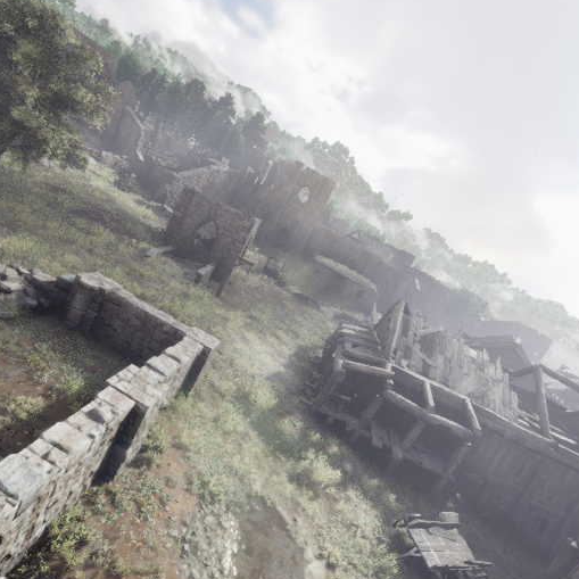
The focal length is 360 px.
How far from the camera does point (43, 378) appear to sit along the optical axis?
10960 mm

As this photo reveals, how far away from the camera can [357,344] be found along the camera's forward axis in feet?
72.4

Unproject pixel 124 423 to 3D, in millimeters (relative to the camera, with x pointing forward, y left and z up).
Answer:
(8899, 4143, -3384)

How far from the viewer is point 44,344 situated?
1220 cm

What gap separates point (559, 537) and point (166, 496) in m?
20.7

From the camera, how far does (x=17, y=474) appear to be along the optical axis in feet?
18.8

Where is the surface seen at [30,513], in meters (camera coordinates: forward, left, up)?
(6.04, 4.50, -3.90)

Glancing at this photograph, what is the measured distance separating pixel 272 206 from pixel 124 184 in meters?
18.7

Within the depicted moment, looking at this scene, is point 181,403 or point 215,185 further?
point 215,185

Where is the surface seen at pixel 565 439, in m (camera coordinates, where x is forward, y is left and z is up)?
(20.38, -15.72, -8.58)

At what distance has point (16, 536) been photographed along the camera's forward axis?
5.96 metres

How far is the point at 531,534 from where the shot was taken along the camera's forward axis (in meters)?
18.5

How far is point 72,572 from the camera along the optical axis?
278 inches

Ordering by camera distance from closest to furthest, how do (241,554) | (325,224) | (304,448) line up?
(241,554), (304,448), (325,224)

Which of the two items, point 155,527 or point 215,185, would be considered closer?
point 155,527

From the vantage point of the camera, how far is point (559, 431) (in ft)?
73.1

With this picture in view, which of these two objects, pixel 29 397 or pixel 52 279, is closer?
pixel 29 397

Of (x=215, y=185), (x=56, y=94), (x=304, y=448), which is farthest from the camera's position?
(x=215, y=185)

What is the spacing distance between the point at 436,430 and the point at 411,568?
805 centimetres

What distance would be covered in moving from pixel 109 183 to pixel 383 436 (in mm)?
30576

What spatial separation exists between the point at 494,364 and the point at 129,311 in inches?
809

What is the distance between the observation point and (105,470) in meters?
9.20

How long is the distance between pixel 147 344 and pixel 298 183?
38.1 meters
